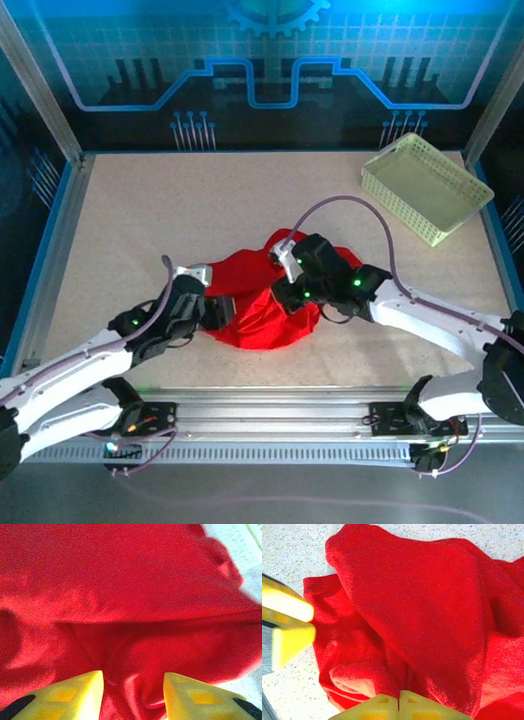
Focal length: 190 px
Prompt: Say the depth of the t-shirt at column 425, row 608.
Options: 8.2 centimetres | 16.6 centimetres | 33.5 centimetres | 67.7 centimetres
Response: 16.6 centimetres

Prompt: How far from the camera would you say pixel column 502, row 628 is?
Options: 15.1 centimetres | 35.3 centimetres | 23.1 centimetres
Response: 15.1 centimetres

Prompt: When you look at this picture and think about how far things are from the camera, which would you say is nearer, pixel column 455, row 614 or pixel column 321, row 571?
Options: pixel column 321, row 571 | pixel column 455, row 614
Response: pixel column 455, row 614

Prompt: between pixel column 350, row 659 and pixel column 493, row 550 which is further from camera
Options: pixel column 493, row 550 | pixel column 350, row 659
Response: pixel column 493, row 550

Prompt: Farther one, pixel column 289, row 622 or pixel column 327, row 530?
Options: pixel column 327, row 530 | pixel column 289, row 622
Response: pixel column 327, row 530

